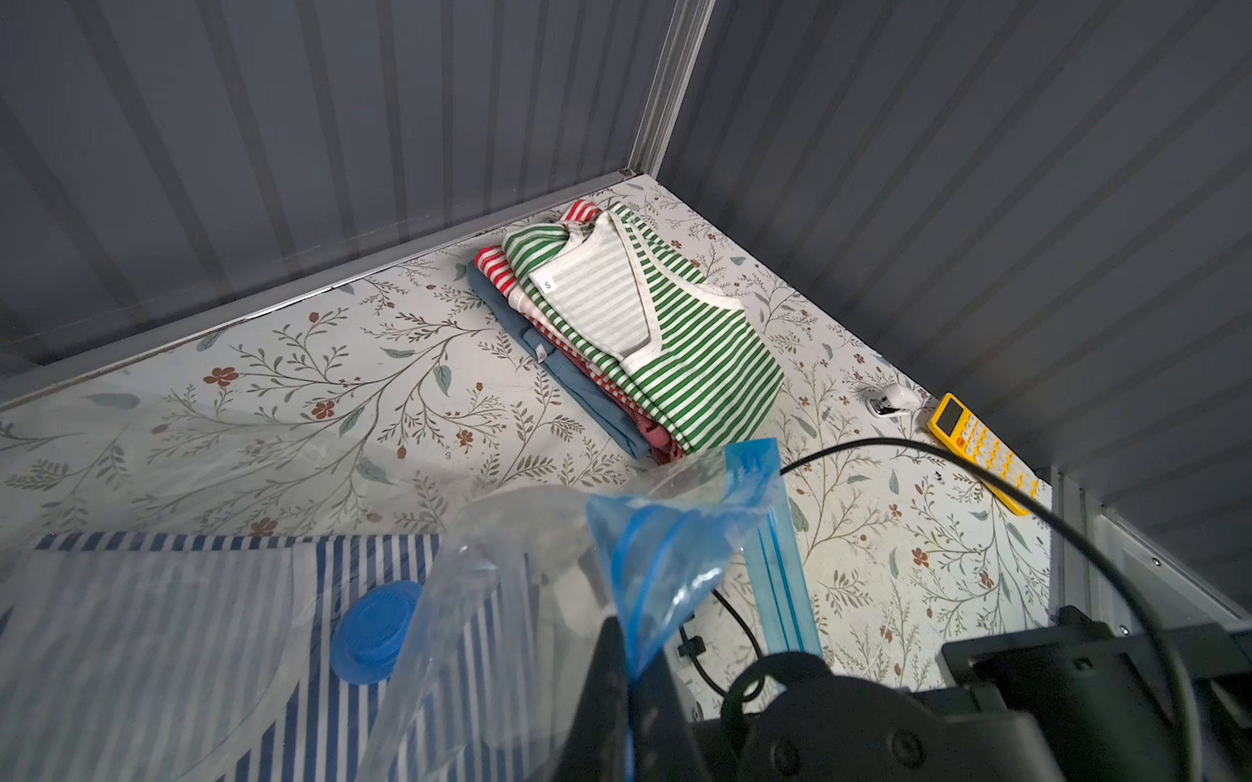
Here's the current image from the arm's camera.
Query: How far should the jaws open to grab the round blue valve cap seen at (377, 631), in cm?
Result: Close to 3.9 centimeters.
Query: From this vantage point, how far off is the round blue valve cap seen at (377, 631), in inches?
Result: About 10.1 inches.
